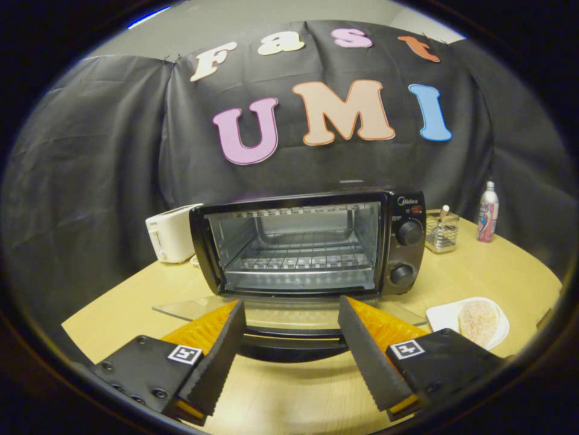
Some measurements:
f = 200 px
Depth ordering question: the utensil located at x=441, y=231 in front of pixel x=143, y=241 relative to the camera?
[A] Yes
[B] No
A
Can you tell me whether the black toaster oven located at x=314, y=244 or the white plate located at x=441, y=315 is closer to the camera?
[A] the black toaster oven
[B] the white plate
B
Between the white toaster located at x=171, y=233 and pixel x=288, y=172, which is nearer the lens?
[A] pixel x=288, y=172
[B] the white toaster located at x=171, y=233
B
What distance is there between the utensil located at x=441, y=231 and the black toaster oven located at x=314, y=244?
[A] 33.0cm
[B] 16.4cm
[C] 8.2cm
A
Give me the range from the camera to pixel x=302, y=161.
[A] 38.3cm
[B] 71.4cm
B
